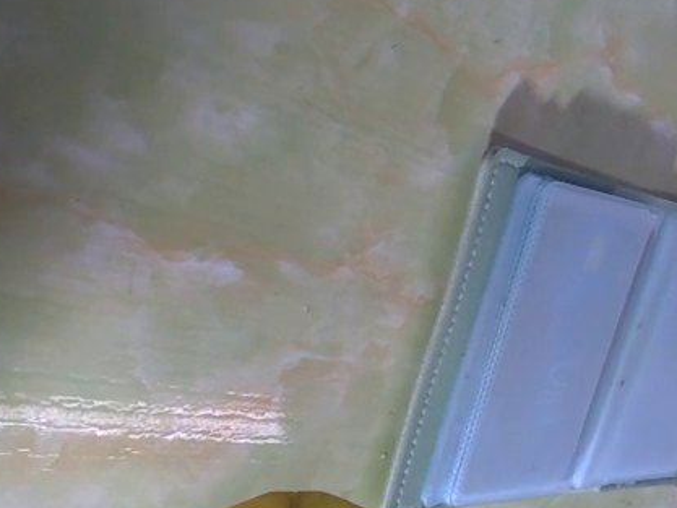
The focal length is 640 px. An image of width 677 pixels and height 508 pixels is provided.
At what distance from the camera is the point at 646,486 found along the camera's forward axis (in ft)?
0.82

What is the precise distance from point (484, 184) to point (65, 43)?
0.11 metres

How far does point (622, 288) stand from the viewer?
0.656 ft

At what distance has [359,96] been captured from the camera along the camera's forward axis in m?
0.14

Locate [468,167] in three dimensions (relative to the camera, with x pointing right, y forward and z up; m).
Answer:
(0.033, 0.168, 0.022)

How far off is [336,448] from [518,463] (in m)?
0.06

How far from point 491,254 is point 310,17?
75mm

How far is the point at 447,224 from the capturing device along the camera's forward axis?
0.17 m

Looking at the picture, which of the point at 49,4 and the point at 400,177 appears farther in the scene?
the point at 400,177

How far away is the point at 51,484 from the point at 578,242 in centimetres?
14.7

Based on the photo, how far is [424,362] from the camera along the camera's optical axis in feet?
0.58

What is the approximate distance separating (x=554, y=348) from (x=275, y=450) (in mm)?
87

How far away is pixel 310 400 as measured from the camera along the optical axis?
15.9 cm

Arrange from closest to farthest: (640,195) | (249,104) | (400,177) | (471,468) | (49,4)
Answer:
1. (49,4)
2. (249,104)
3. (400,177)
4. (471,468)
5. (640,195)

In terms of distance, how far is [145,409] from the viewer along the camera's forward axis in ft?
0.44

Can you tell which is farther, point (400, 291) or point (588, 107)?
point (588, 107)

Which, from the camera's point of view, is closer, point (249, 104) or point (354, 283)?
point (249, 104)

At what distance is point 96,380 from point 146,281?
0.91 inches

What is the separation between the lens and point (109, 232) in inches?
4.80

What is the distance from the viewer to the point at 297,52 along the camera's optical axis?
0.442 ft

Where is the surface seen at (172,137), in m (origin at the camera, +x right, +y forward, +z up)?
(-0.033, 0.124, 0.023)

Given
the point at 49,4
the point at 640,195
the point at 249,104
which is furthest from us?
the point at 640,195

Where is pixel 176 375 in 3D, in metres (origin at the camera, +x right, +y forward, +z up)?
(-0.036, 0.137, -0.027)
